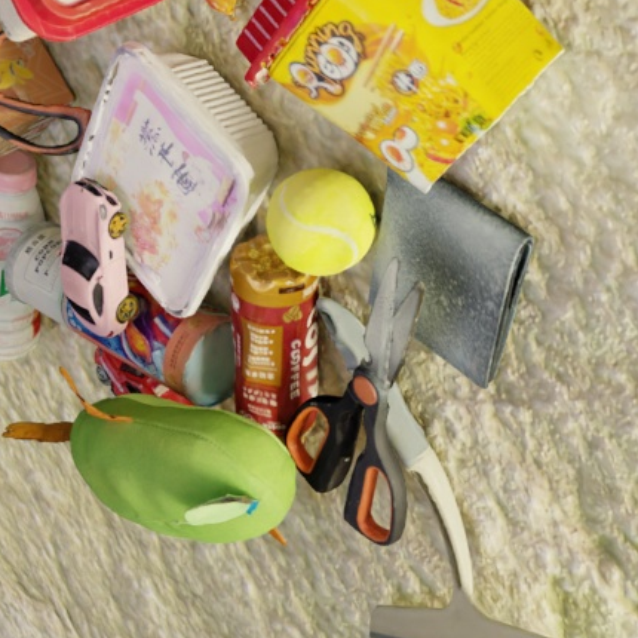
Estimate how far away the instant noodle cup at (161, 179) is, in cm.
91.3
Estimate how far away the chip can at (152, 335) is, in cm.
103.1
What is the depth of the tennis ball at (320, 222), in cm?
81.7
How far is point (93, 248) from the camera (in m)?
0.935
